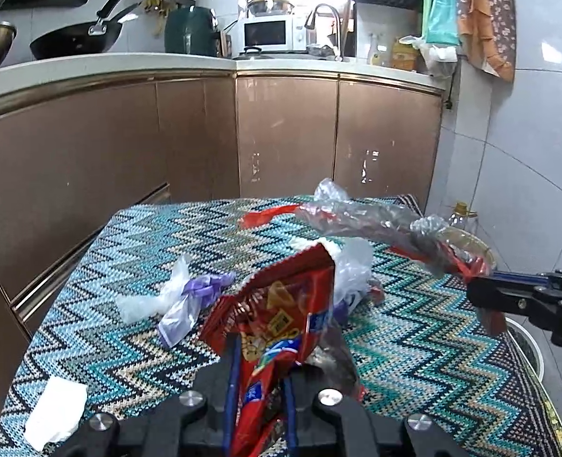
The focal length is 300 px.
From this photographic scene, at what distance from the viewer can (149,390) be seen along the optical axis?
21.4 cm

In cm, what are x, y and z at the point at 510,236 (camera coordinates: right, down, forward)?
(71.7, -0.2, 71.9)

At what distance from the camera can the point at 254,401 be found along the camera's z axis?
7.7cm

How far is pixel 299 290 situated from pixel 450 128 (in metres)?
1.188

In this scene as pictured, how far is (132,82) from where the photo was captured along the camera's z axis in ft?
1.937

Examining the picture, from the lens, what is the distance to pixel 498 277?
0.139 metres

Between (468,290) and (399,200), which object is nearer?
(468,290)

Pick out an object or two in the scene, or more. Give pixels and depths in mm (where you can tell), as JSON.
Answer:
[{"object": "red snack bag", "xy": [278, 315], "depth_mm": 100}, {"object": "zigzag tablecloth", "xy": [432, 349], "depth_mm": 265}, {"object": "white tissue", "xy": [56, 411], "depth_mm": 158}, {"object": "clear-and-purple wrapper", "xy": [182, 304]}]

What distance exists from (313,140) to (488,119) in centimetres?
75.8

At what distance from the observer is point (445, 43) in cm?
75.6

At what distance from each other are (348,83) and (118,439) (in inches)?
51.05

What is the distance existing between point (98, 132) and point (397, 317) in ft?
2.100

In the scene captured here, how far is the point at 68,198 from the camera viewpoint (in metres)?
0.466

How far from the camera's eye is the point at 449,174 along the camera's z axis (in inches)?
40.06

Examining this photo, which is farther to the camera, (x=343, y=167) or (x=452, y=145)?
(x=343, y=167)

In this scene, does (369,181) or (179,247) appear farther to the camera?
(369,181)

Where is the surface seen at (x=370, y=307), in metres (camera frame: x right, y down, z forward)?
(0.105, 0.089, 0.324)

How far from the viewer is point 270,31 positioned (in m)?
1.500
